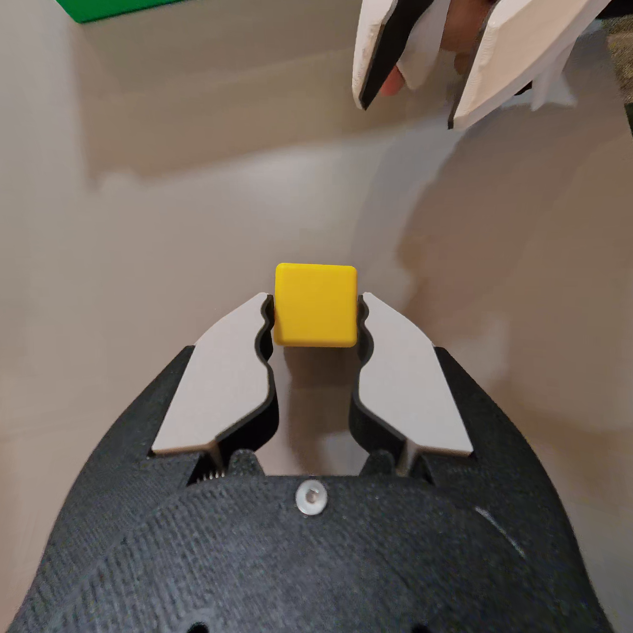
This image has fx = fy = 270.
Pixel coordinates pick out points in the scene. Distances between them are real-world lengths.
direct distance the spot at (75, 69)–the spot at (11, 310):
18.7 cm
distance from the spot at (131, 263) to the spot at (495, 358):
25.0 cm
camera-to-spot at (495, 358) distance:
16.8 cm
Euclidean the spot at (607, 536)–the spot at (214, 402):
23.6 cm
